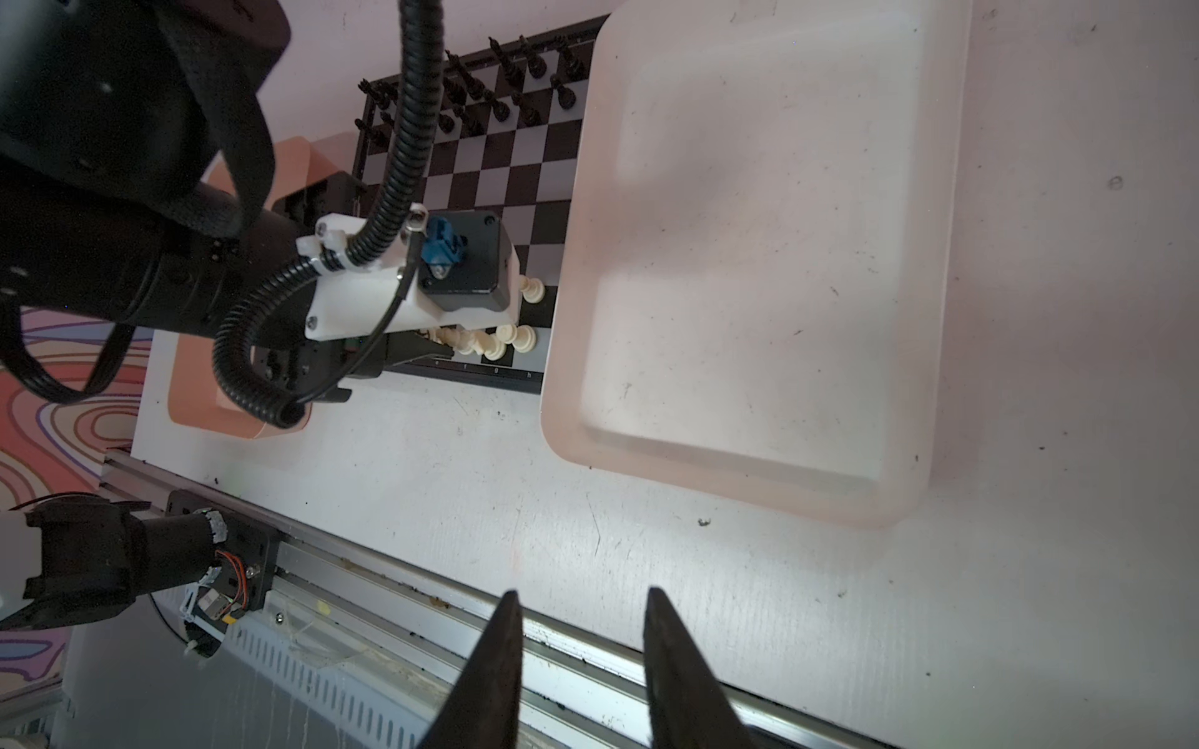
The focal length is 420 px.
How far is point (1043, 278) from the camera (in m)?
0.193
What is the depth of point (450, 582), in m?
0.316
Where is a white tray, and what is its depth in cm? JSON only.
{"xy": [747, 344], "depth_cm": 24.2}
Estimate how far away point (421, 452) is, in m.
0.341
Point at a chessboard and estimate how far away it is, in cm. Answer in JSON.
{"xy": [506, 170], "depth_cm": 31.2}
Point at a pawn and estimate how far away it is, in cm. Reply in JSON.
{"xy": [568, 97], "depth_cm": 29.1}
